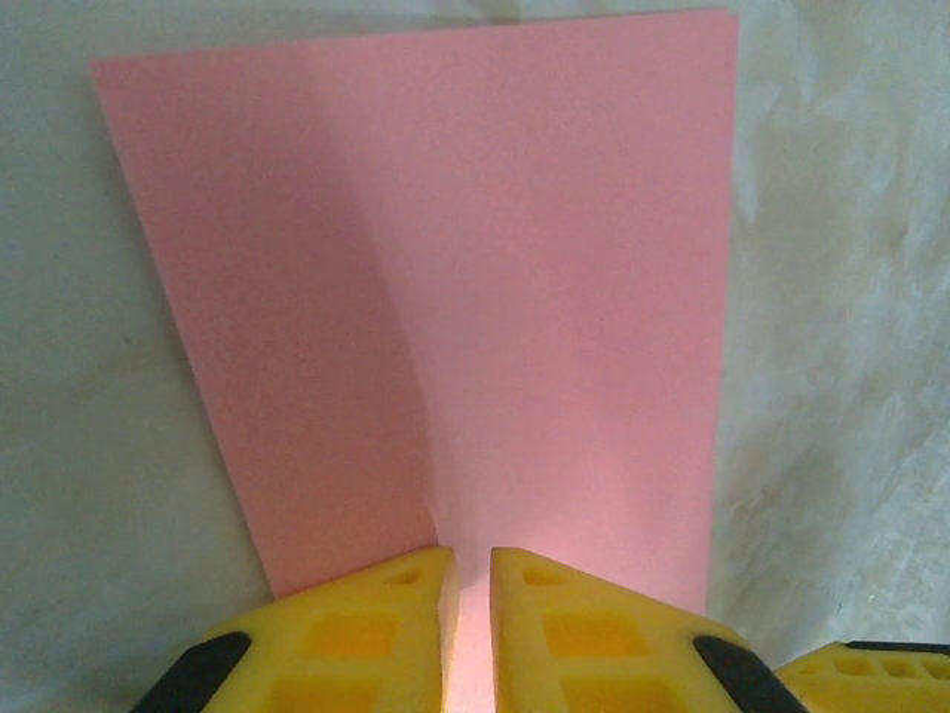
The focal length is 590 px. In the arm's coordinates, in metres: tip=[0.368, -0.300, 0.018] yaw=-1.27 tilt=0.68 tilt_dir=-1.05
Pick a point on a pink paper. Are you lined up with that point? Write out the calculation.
Pink paper: pixel (440, 245)
Going straight down, the gripper lands at: (461, 567)
Gap right in the image ≈ -0.004 m
Gap up in the image ≈ 0.052 m
Image right, in the arm's axes = (cos(yaw), sin(yaw)) = (cos(-1.27), sin(-1.27)) = (0.296, -0.955)
Image up, in the arm's axes = (-sin(yaw), cos(yaw)) = (0.955, 0.296)
Move = gap right × image right + gap up × image up = -0.004 × (0.296, -0.955) + 0.052 × (0.955, 0.296) = (0.048, 0.019) m
Goal = tip + move = (0.368, -0.300) + (0.048, 0.019) = (0.416, -0.281) m
Length of the move = √(0.048² + 0.019²) = 0.052 m
Lined up (within 0.02 m)? 0.052 ≥ 0.02, so no
